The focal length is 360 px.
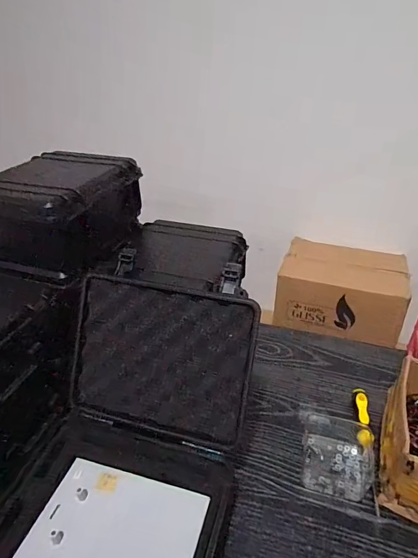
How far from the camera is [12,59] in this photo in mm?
510

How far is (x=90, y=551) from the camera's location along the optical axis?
1.592 ft

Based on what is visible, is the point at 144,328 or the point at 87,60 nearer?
the point at 144,328

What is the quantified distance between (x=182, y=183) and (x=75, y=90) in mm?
284

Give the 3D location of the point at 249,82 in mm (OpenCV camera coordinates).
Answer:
(90, -426, 797)

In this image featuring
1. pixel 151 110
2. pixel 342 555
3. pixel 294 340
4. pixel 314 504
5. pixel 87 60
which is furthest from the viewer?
pixel 294 340

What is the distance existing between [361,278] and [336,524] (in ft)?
2.20

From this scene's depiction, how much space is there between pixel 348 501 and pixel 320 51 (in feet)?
2.86

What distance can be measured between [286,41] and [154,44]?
299 millimetres

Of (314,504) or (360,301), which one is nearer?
(314,504)

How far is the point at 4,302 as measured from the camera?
2.515 feet

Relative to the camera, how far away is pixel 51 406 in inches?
24.55

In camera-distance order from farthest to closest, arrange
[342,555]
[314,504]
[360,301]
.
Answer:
[360,301] → [314,504] → [342,555]

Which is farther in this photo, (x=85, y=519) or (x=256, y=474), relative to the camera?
(x=256, y=474)

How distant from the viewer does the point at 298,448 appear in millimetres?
604

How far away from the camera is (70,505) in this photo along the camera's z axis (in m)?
0.49

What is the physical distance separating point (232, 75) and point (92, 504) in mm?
825

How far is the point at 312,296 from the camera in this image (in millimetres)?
1044

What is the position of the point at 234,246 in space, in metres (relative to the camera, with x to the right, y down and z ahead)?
(0.049, -0.060, 0.685)

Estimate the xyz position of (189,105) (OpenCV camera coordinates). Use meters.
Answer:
(-0.040, -0.364, 0.775)

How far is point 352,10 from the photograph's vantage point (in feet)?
2.51

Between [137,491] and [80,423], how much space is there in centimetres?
13.2

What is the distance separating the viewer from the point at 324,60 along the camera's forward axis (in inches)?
31.58
